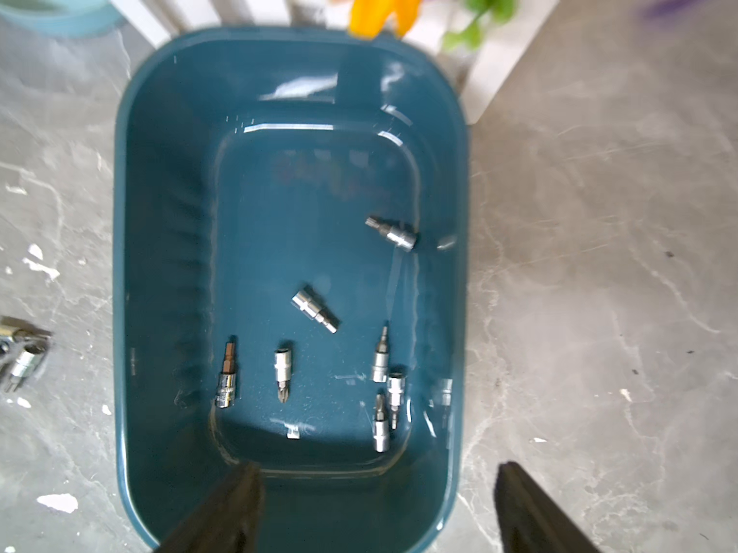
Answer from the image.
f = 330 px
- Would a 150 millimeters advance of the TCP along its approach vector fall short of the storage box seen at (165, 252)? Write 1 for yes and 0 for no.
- 0
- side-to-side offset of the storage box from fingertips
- Left by 117 millimeters.
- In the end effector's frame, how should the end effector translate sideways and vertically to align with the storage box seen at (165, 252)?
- Left by 117 millimeters / up by 25 millimeters.
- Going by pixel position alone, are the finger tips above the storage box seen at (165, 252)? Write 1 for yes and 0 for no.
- 0.
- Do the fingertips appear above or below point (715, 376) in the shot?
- Below.
